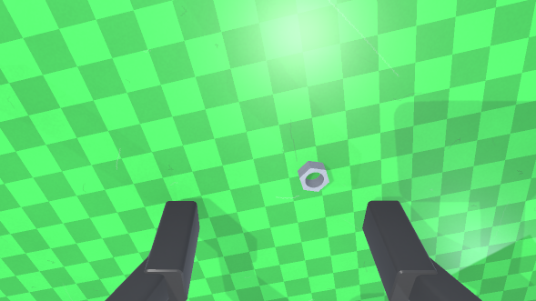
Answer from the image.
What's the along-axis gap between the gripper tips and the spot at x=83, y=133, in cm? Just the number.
0.6

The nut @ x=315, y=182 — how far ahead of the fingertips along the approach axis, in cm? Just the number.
0.7

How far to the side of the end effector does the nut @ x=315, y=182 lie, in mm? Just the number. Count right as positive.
13

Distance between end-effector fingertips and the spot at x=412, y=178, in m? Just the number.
0.052

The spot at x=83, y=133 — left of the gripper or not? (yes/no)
Yes.

